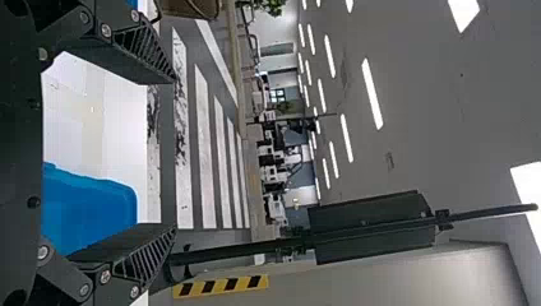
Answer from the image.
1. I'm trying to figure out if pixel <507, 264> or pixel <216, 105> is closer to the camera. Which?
Pixel <507, 264>.
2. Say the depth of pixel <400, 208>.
5.4 ft.
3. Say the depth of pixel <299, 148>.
33.6 ft.
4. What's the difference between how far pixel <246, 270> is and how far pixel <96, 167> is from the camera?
6.7 ft.
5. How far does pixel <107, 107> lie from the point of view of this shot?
1.8 ft.
